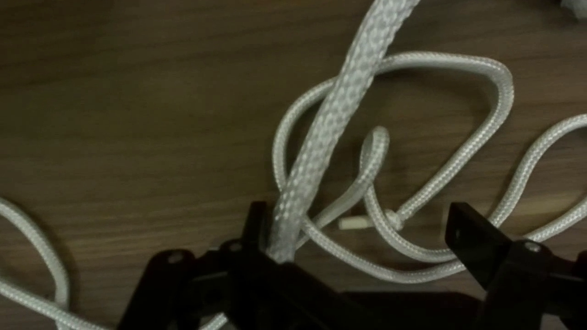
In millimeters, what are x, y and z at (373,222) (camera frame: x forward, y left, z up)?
(167, -39, -28)

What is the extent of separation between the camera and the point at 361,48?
5.18 inches

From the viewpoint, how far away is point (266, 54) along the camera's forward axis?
0.480 ft

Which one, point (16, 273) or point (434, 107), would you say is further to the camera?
point (16, 273)

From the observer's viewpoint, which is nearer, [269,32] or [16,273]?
[269,32]

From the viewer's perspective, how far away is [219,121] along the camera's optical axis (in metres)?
0.15

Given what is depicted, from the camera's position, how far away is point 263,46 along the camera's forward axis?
0.476 feet

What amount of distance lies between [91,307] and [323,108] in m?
0.16

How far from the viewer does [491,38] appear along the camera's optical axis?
14.7 centimetres

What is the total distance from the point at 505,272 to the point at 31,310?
0.23 m

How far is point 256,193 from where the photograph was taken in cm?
16.5

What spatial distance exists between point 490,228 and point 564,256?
0.09 meters

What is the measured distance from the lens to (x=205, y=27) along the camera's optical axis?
0.14m

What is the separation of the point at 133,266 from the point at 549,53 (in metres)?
0.22

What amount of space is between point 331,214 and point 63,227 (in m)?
0.13

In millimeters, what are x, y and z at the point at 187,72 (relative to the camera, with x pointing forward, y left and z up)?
(148, 47, 41)

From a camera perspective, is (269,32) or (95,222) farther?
(95,222)

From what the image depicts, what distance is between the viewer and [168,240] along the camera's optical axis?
17.2 cm

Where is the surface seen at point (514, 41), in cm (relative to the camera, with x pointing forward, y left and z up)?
(14.7, -9.6, 5.5)

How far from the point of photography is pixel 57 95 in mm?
149

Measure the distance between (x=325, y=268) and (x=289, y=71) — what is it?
0.10 meters
